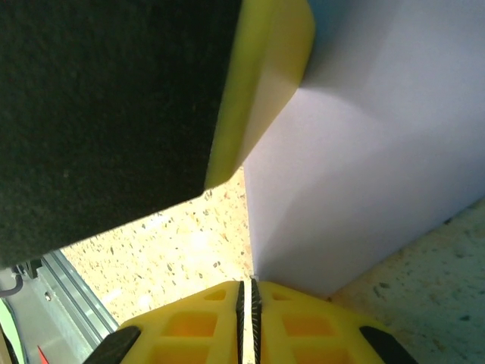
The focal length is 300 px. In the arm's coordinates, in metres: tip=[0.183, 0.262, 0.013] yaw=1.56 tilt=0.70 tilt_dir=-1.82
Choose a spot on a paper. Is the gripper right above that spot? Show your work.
Paper: at (364, 167)
Going straight down, the gripper lands at: (260, 285)
Error right in the image ≈ 0.030 m
Error up in the image ≈ 0.044 m
Image right, in the arm's axes = (cos(yaw), sin(yaw)) = (cos(1.56), sin(1.56)) = (0.011, 1.000)
Image up, in the arm's axes = (-sin(yaw), cos(yaw)) = (-1.000, 0.011)
Move = error right * image right + error up * image up = 0.030 * (0.011, 1.000) + 0.044 * (-1.000, 0.011) = (-0.044, 0.030) m
Goal = tip + move = (0.183, 0.262) + (-0.044, 0.030) = (0.139, 0.292) m
Distance to move = sqrt((-0.044)^2 + 0.030^2) = 0.053 m
Lined up (within 0.02 m)? 0.053 >= 0.02, so no
